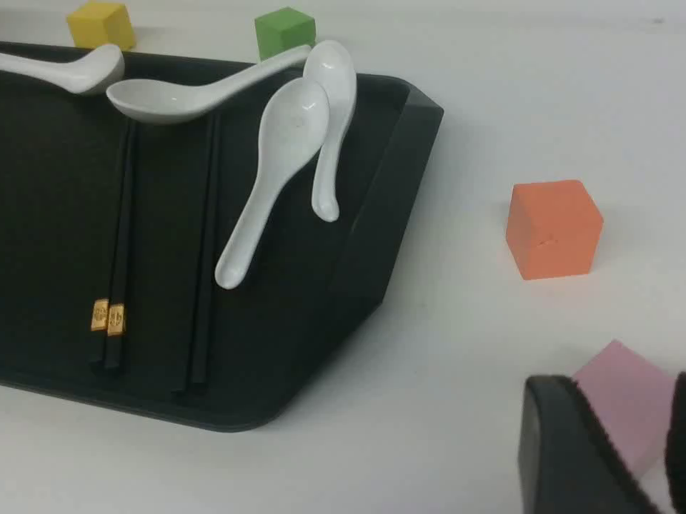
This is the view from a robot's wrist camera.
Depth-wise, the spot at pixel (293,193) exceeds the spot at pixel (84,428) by 0.108 m.
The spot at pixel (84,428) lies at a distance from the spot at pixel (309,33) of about 0.355 m.
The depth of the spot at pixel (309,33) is 0.510 m.
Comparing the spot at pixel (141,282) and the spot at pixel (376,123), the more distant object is the spot at pixel (376,123).
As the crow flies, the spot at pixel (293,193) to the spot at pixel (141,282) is 0.101 m.
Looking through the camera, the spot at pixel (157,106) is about 0.428 m away.
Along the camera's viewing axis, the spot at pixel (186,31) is 0.577 m out.
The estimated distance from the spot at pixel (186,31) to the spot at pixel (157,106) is 0.181 m.
